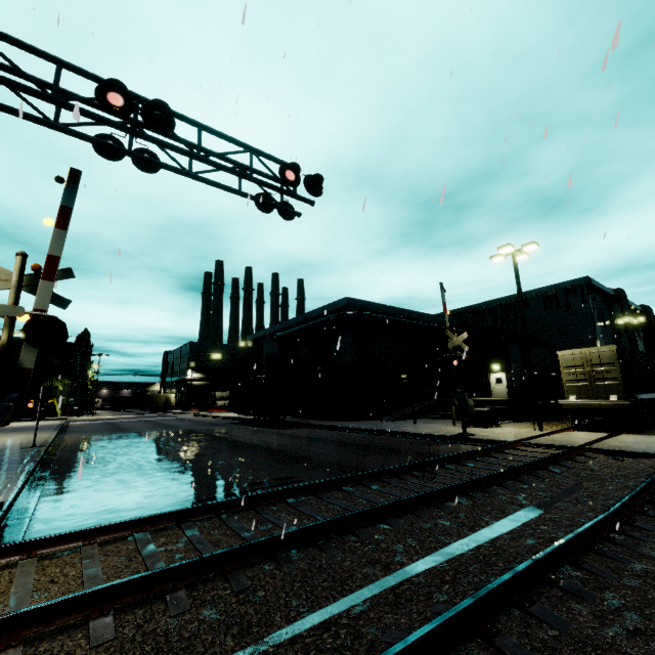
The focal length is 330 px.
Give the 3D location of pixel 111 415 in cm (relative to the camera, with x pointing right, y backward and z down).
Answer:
(-4083, -6178, 1651)

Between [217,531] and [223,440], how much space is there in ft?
45.6

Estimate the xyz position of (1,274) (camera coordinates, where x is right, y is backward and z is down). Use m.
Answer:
(-6.91, -6.94, -1.12)

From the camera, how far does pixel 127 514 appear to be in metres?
6.65

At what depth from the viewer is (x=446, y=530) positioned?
5348 mm

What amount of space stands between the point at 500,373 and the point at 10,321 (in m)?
35.0

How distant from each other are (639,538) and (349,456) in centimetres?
867

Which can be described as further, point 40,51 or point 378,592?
point 40,51

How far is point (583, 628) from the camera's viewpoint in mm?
2963

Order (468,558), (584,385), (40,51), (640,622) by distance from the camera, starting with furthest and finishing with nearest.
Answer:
1. (584,385)
2. (40,51)
3. (468,558)
4. (640,622)

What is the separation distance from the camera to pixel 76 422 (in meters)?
40.6

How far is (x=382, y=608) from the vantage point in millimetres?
3414

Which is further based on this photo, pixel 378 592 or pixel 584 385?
pixel 584 385

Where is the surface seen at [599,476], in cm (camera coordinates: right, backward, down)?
(718, -865, 393)

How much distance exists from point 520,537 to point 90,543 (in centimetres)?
639

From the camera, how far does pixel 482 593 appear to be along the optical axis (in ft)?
10.2

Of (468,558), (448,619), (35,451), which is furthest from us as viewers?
(35,451)

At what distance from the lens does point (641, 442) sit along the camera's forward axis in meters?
12.3

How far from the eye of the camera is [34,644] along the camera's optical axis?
2.92 meters

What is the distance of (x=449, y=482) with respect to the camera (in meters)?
8.00

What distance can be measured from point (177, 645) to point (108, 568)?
2.00 m

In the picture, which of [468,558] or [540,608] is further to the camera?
[468,558]

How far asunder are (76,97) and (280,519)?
9169mm
